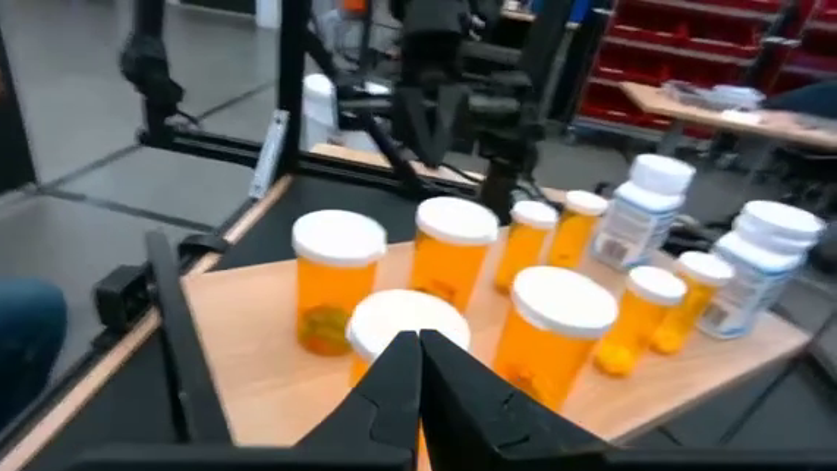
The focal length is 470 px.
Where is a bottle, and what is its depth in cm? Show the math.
Position in the image: (647, 204)
Edge pixels: (614, 266), (669, 157)
Size in pixels = √((669 − 614)² + (266 − 157)²) = 122 px
Actual size ≈ 9.0 cm
Depth = focal length × actual size ÷ size in pixels = 470 × 9.0 ÷ 122 = 34.7 cm
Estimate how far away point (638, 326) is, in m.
0.248
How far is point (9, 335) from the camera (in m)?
0.856
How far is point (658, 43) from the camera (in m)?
3.809
